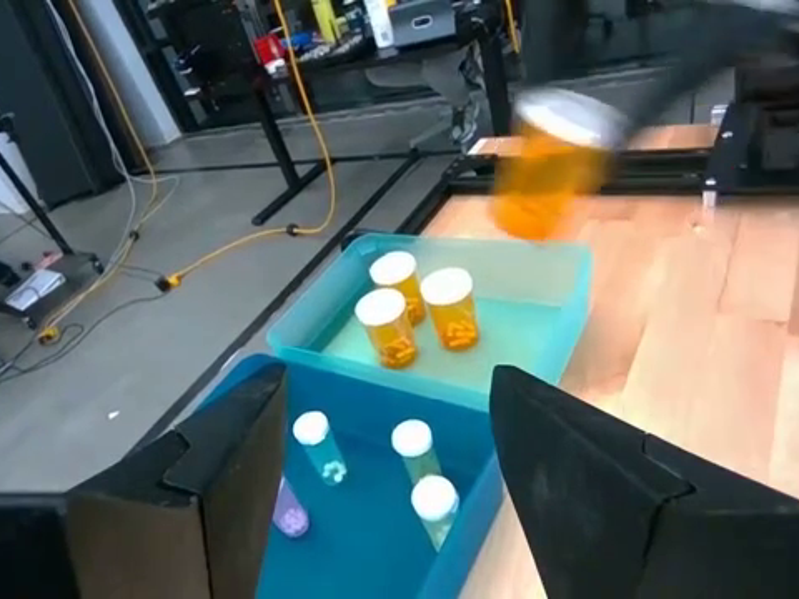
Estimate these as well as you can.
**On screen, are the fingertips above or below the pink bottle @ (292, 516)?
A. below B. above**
B

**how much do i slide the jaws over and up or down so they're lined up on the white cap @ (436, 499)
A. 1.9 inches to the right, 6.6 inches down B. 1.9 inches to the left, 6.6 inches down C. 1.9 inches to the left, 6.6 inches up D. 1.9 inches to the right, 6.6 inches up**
A

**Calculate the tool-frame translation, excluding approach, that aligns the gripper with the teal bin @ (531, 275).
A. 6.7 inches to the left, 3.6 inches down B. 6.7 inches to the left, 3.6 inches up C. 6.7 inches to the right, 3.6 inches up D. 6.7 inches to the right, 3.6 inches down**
D

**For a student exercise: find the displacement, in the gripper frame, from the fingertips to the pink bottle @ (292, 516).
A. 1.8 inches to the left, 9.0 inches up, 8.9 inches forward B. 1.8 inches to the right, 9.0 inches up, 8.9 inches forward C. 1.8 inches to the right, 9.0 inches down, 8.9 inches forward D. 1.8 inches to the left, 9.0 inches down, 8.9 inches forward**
D

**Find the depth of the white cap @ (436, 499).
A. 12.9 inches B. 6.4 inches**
A

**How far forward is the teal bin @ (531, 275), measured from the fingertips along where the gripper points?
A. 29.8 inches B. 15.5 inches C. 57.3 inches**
B

